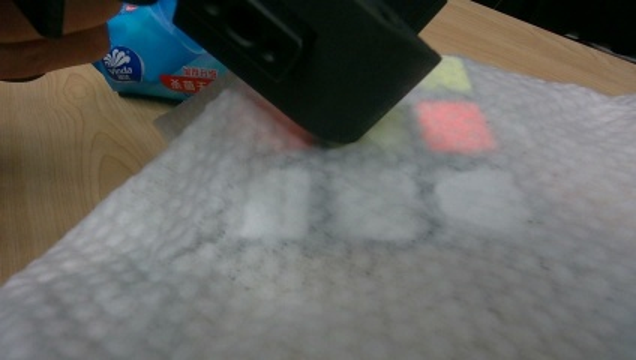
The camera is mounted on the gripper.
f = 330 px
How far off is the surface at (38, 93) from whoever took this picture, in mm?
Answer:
264 millimeters
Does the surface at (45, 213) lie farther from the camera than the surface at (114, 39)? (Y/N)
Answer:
N
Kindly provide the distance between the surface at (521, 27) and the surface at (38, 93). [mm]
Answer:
502 millimeters
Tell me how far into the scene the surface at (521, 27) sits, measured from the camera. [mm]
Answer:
389 millimeters
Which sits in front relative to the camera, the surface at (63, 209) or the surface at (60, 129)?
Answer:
The surface at (63, 209)
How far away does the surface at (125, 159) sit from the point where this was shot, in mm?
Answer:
217 millimeters
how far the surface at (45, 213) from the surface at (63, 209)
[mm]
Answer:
9 millimeters
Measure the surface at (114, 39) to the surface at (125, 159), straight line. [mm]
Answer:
89 millimeters
